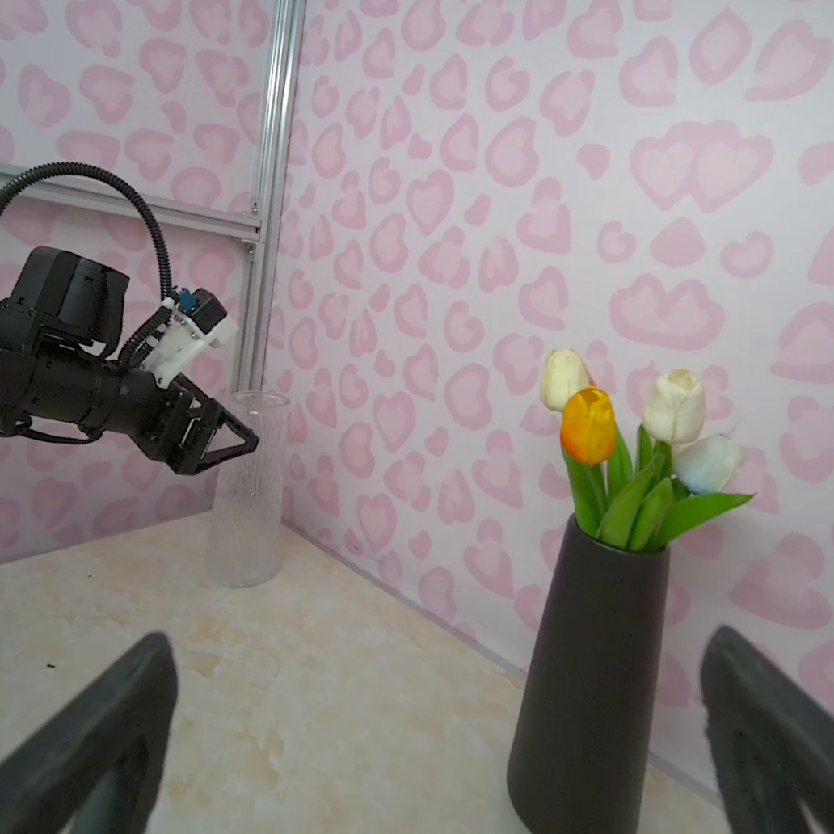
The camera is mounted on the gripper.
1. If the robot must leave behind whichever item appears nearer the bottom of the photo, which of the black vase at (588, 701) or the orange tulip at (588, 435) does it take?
The orange tulip.
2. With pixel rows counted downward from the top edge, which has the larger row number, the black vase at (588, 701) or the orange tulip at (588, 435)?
The black vase.
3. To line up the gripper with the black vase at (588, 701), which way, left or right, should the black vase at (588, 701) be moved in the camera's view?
Left.
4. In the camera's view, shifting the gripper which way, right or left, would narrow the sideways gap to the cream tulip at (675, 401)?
Right.
